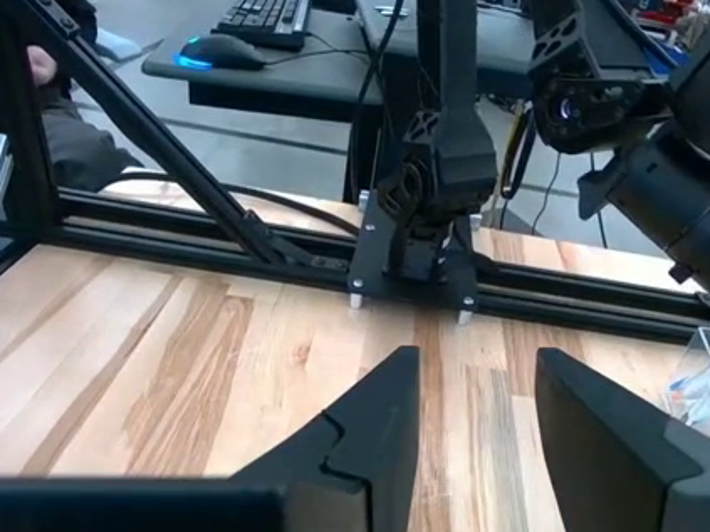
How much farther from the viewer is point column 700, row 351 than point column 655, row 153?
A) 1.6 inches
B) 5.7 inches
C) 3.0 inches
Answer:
B
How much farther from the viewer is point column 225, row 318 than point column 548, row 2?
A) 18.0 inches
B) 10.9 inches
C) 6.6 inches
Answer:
C
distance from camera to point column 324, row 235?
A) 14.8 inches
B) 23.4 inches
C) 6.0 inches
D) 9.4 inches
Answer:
B
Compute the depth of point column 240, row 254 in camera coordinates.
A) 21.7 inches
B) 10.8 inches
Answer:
A
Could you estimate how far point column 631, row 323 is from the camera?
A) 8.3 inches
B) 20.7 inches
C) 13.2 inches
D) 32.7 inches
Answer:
B
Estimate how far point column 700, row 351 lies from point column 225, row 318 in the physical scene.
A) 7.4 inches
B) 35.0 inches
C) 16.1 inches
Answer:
C
